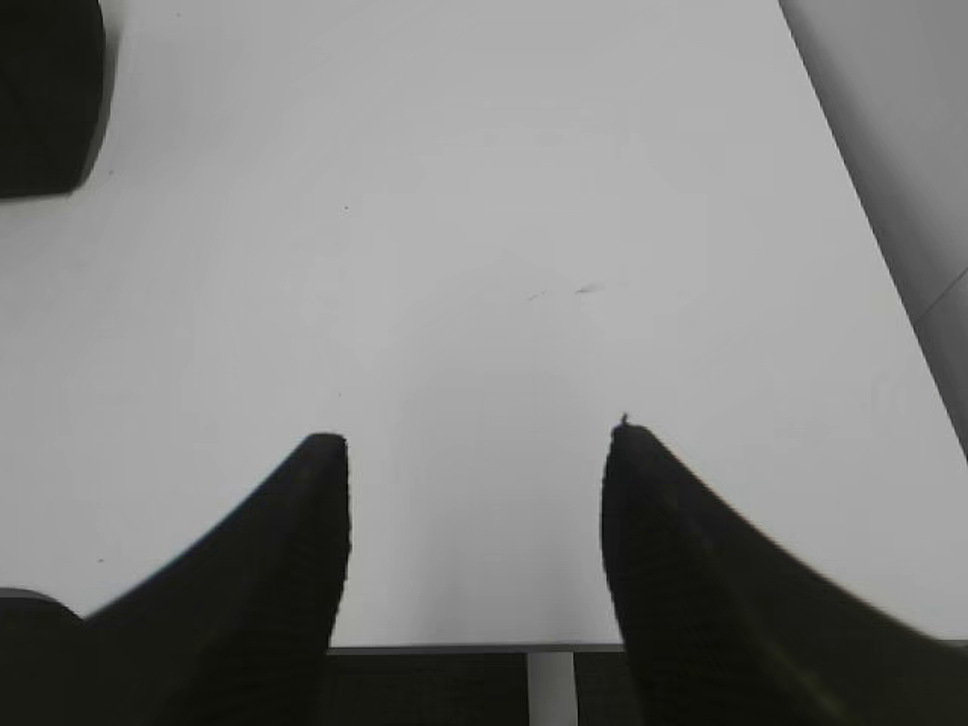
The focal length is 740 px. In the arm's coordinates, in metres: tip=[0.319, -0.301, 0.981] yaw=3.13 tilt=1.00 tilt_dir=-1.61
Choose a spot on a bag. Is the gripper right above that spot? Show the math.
Bag: at (46, 91)
Going straight down, the gripper lands at: (457, 645)
Error right in the image ≈ -0.162 m
Error up in the image ≈ 0.198 m
Image right, in the arm's axes = (cos(yaw), sin(yaw)) = (cos(3.13), sin(3.13)) = (-1.000, 0.012)
Image up, in the arm's axes = (-sin(yaw), cos(yaw)) = (-0.012, -1.000)
Move = error right · image right + error up · image up = -0.162 · (-1.000, 0.012) + 0.198 · (-0.012, -1.000) = (0.160, -0.200) m
Target = tip + move = (0.319, -0.301) + (0.160, -0.200) = (0.479, -0.501) m
Distance to move = √(0.160² + (-0.200)²) = 0.256 m
Lined up (within 0.02 m)? 0.256 ≥ 0.02, so no
